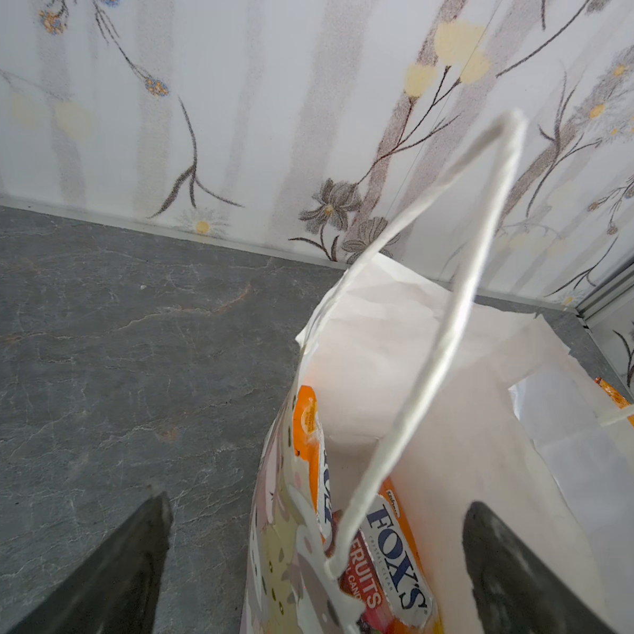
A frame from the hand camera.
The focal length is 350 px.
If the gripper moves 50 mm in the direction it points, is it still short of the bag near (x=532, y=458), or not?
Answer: Yep
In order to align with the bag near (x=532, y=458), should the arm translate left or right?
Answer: Right
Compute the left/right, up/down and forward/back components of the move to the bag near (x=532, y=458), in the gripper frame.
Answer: 136 mm to the right / 86 mm down / 96 mm forward
